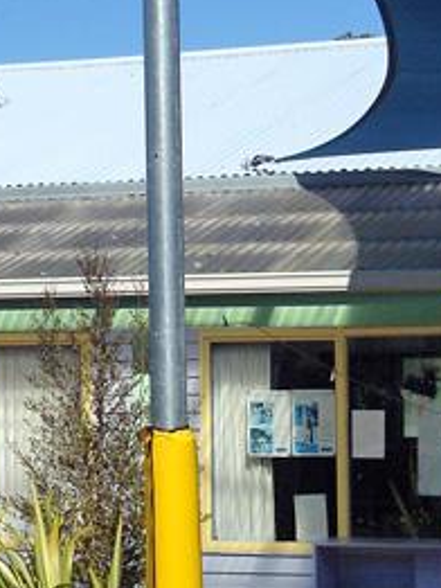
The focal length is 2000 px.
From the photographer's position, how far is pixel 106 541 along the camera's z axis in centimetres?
1089

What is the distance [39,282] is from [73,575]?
10.5 feet

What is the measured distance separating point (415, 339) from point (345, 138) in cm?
236

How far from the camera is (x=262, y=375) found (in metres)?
13.8

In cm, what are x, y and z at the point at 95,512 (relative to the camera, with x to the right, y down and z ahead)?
(-68, 119, 1093)

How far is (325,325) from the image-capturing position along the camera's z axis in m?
11.8

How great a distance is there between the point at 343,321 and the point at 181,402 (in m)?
5.05

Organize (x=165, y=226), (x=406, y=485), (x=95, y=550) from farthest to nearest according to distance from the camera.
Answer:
(x=406, y=485), (x=95, y=550), (x=165, y=226)

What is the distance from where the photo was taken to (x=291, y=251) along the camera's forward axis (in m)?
12.7

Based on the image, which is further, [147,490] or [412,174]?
[412,174]

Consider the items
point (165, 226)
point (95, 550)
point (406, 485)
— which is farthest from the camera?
point (406, 485)

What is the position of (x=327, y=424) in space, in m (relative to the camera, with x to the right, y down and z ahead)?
(0.72, 0.88, 13.62)

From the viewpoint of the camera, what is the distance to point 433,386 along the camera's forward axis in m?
13.4

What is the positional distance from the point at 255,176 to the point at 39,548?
5760 mm

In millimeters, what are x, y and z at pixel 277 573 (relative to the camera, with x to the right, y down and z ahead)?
(387, 1884, 13600)

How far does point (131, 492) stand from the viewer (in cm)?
1111

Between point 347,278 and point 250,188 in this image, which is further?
point 250,188

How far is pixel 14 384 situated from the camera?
14.3 m

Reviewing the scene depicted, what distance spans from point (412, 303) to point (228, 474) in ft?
9.82

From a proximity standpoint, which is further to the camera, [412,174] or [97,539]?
[412,174]

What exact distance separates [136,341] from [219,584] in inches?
75.8

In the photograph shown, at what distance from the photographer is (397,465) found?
1343 centimetres

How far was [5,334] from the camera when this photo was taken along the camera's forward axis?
1415cm
